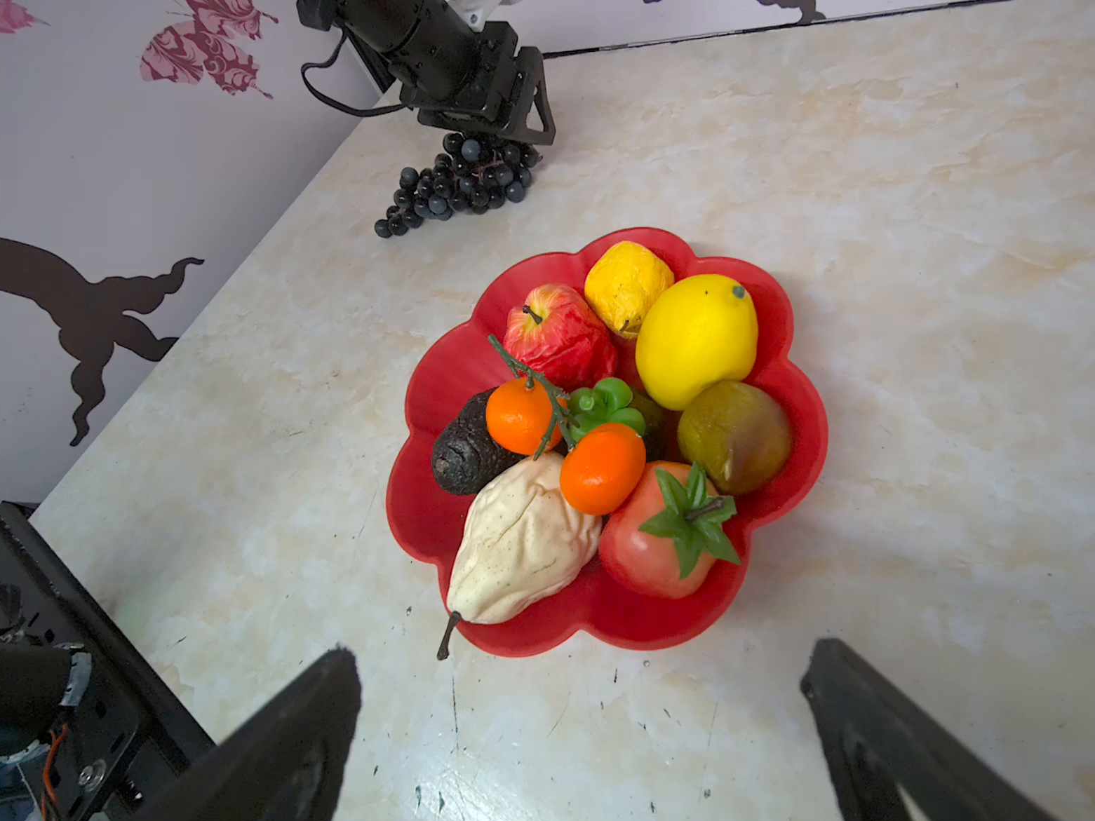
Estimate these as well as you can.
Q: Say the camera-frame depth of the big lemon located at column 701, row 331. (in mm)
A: About 237mm
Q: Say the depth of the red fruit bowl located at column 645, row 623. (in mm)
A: About 212mm
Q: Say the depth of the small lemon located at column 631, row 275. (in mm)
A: About 288mm
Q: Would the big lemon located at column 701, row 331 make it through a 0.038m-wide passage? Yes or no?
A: No
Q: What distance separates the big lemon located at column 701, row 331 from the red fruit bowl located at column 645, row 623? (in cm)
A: About 13.3cm
